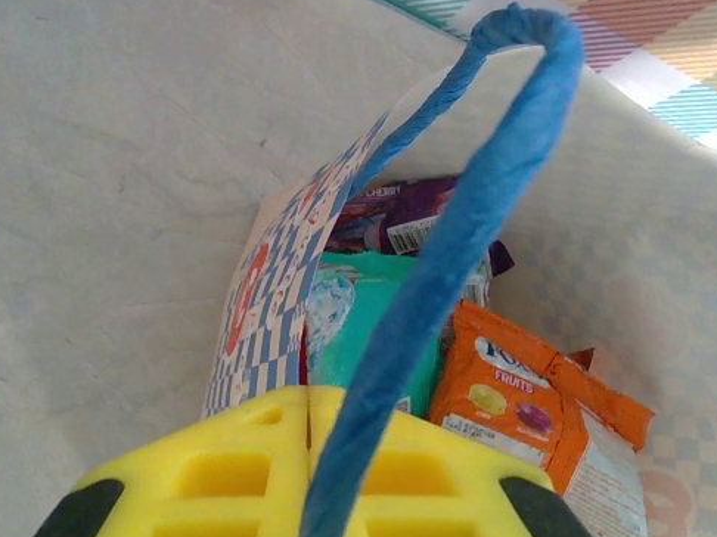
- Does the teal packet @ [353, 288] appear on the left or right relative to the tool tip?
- right
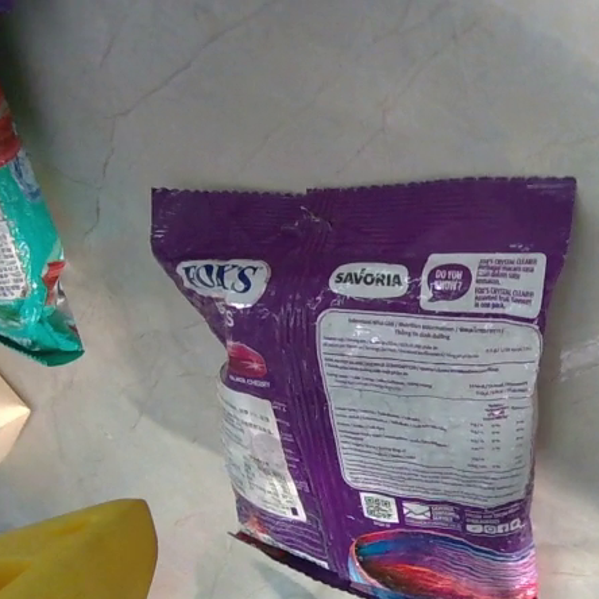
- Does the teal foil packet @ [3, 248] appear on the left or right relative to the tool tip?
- left
